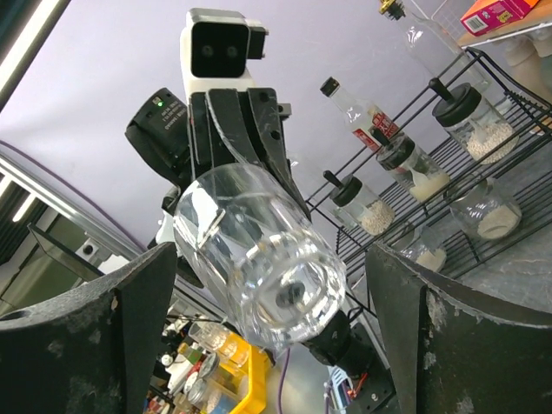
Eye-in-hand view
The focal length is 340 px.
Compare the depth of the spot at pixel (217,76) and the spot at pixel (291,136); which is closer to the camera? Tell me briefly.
The spot at pixel (217,76).
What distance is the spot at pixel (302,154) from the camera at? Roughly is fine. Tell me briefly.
Maybe 86 centimeters.
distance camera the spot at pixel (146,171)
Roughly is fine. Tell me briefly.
The depth is 94 centimeters.
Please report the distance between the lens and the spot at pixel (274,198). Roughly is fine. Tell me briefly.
Roughly 16 centimeters from the viewpoint.
